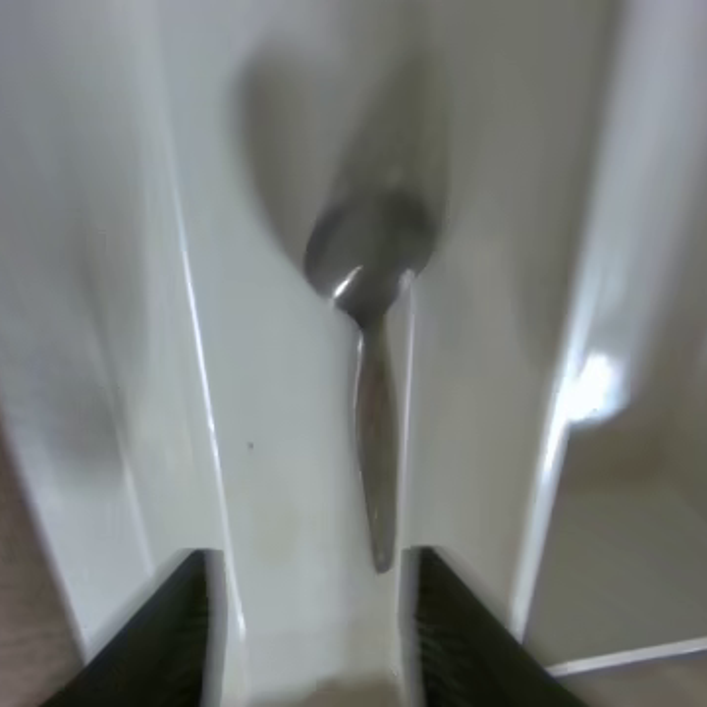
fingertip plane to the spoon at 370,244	0.071 m
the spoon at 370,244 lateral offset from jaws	0.012 m right
